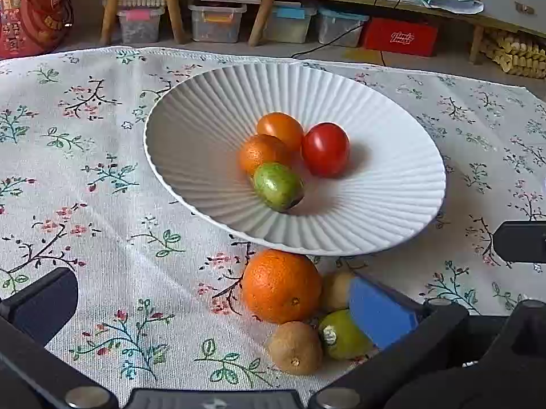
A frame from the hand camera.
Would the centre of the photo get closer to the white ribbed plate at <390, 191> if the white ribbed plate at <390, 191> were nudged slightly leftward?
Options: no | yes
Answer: yes
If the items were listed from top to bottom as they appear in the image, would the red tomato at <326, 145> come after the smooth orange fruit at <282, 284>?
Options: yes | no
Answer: no
